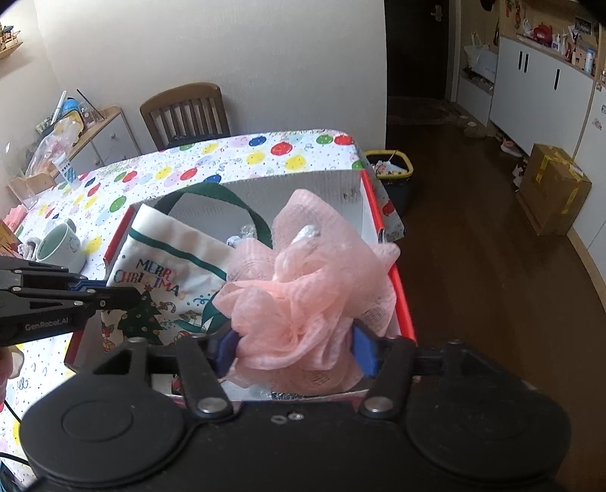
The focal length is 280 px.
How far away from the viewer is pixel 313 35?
890 millimetres

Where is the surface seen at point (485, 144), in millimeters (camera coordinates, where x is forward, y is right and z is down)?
(1802, 1542, -928)

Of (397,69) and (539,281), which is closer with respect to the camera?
(539,281)

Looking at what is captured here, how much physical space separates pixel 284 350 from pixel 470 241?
1.43m

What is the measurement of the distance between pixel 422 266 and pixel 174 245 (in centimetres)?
117.5

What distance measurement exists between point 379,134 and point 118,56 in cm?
133.7

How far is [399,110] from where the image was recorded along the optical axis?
2176mm

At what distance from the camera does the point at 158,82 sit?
1.00 meters

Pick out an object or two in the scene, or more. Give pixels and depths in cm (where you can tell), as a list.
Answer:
- pink mesh bath pouf [303, 295]
- cardboard carton [553, 189]
- yellow bin [390, 170]: 123.7 cm
- wooden chair [186, 113]: 113.7 cm
- pale green mug [63, 246]: 34.0 cm

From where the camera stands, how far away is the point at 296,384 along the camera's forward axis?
0.386ft

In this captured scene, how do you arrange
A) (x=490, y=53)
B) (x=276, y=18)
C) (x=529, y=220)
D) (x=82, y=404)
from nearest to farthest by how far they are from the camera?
(x=82, y=404)
(x=276, y=18)
(x=529, y=220)
(x=490, y=53)

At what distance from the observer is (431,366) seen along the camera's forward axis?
0.253 feet

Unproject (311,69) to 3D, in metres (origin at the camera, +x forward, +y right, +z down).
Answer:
(1.014, 0.059, -0.804)

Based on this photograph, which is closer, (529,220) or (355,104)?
(355,104)

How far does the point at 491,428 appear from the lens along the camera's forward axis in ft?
0.13

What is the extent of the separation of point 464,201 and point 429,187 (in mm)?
235

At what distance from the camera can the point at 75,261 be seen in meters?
0.37

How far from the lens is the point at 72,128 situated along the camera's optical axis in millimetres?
774
